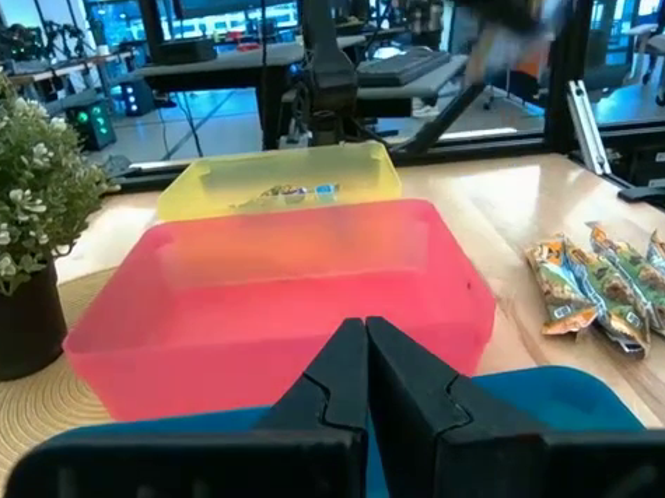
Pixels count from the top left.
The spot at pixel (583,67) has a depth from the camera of 0.675 m.
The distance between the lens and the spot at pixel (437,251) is 0.373 m.
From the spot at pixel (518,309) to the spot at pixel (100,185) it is 0.339 m.
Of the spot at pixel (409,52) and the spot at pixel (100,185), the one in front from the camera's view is the spot at pixel (100,185).
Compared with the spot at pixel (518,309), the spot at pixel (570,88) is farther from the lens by 0.305 m.
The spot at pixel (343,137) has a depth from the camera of 0.722 m.
